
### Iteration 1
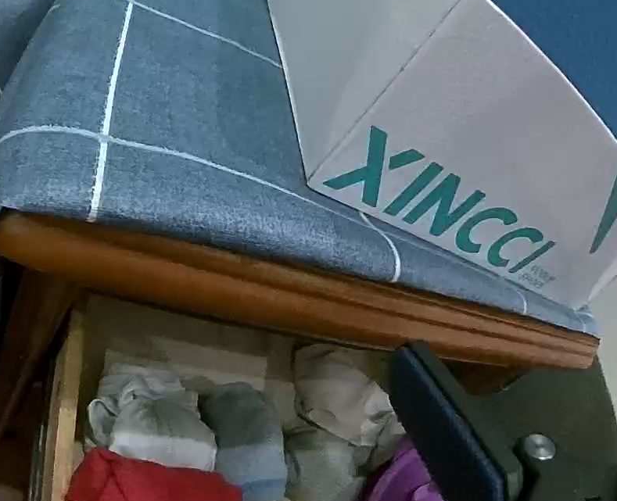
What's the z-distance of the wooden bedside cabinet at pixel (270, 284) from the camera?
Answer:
18.6 cm
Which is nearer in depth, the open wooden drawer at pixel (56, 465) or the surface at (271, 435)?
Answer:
The open wooden drawer at pixel (56, 465)
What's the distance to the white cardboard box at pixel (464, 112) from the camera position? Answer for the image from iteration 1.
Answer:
20.0 cm

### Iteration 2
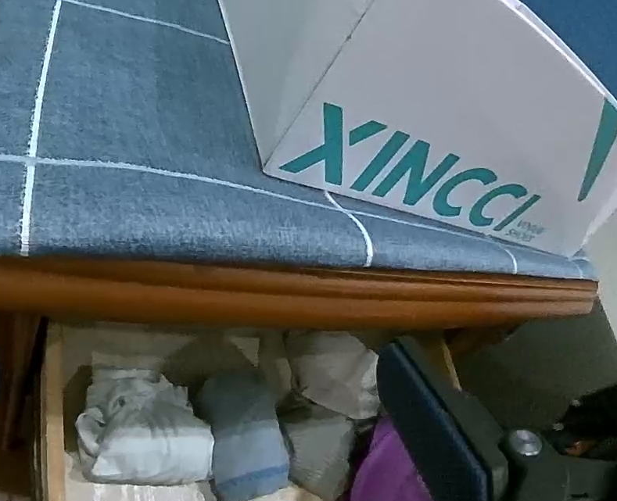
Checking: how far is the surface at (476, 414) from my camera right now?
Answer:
8.8 cm
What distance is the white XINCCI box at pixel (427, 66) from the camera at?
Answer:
17.7 cm
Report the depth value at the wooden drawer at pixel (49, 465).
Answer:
21.9 cm

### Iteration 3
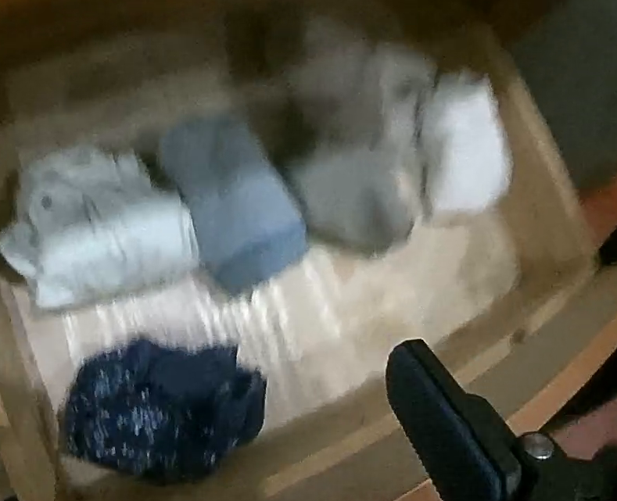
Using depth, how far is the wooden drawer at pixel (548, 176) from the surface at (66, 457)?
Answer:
34.1 cm
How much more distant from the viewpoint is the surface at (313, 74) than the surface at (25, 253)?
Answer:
8.2 cm
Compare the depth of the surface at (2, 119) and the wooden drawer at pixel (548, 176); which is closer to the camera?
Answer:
The surface at (2, 119)
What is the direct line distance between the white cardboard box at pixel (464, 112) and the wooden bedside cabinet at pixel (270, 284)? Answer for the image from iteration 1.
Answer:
11.3 cm
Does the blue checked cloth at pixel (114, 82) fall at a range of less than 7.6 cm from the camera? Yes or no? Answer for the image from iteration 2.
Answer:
No
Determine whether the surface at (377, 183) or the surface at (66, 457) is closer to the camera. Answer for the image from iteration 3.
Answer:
The surface at (66, 457)
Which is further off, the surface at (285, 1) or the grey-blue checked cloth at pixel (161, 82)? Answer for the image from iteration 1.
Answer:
The surface at (285, 1)
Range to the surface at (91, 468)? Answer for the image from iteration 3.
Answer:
20.4 cm
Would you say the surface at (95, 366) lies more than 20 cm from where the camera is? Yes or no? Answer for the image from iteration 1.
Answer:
Yes
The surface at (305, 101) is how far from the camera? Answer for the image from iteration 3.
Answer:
28.5 cm
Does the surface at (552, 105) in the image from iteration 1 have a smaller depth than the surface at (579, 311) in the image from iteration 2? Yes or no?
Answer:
Yes
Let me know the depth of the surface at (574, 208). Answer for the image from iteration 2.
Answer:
27.7 cm
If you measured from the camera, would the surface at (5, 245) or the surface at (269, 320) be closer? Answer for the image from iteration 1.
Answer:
The surface at (5, 245)
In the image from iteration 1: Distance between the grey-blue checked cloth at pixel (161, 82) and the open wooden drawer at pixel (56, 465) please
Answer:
21.1 cm
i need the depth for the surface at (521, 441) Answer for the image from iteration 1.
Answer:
8.1 cm
